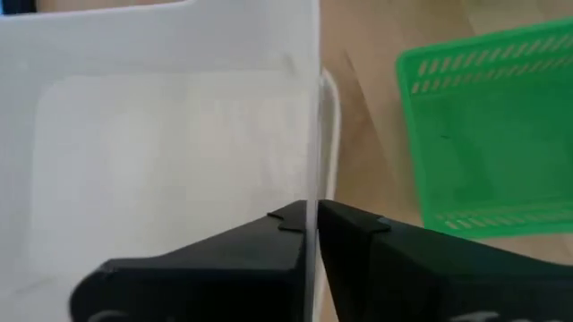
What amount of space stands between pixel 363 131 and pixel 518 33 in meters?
0.108

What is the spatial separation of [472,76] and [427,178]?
0.255ft

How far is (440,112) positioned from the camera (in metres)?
0.213

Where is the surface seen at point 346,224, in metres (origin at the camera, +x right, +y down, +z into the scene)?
(0.014, 0.015, 0.071)

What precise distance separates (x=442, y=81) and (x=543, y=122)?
7.2 centimetres

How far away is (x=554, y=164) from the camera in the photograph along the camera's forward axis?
192 millimetres

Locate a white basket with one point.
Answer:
(170, 152)

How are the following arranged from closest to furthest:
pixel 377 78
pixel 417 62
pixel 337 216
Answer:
pixel 337 216 → pixel 417 62 → pixel 377 78

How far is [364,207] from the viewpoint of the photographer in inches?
8.56

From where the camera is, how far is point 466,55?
0.602 ft

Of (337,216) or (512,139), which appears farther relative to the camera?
(512,139)

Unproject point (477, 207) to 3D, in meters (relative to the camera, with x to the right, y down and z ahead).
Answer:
(0.132, 0.031, 0.200)

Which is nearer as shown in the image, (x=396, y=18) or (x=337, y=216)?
(x=337, y=216)

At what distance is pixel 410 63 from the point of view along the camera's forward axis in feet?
0.611

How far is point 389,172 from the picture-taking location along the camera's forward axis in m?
0.216

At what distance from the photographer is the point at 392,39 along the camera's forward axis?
22.6 cm

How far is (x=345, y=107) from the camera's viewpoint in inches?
9.07

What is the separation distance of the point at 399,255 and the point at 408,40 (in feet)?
0.716
